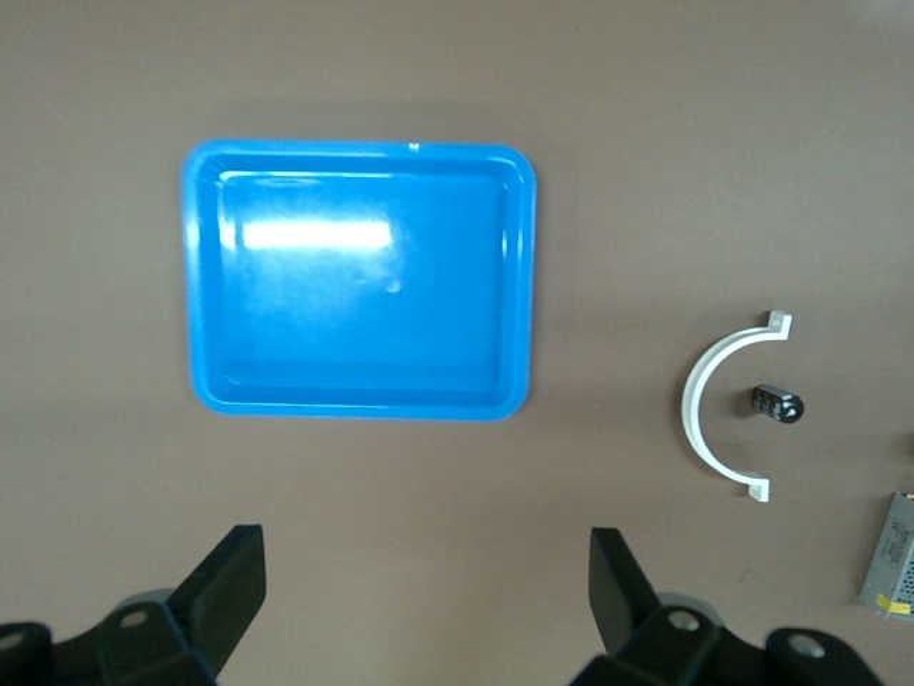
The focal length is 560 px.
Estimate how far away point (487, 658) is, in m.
0.623
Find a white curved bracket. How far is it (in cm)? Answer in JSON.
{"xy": [779, 320], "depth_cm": 55.1}
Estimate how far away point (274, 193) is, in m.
0.546
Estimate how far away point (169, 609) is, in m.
0.113
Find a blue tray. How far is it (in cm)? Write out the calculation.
Pixel: (360, 272)
Opposite edges: (188, 275), (532, 283)
Apparent size = √((532 - 188)² + (283 - 275)²) = 344 px
Actual size ≈ 33.4 cm
Distance = focal length · actual size / apparent size = 560 · 33.4 / 344 = 54.4 cm
